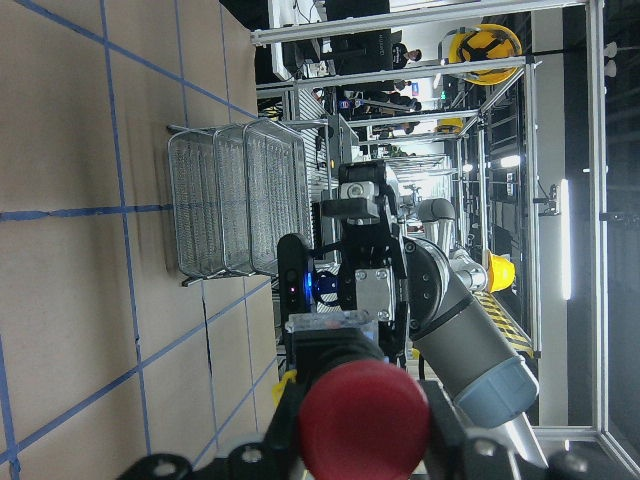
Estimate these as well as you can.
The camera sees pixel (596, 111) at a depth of 55.9 inches.
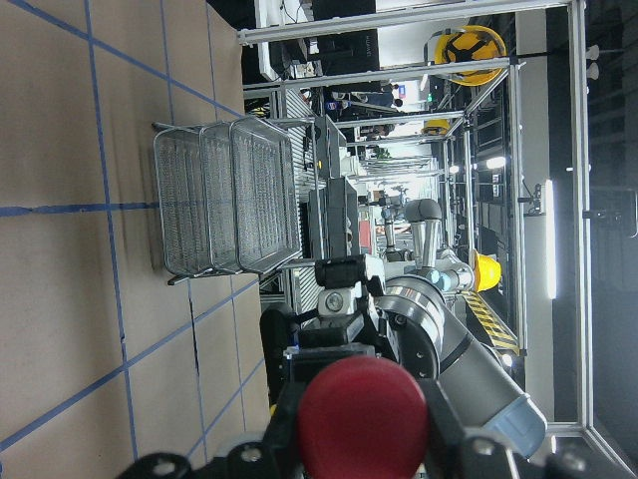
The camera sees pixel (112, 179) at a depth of 26.7 inches.
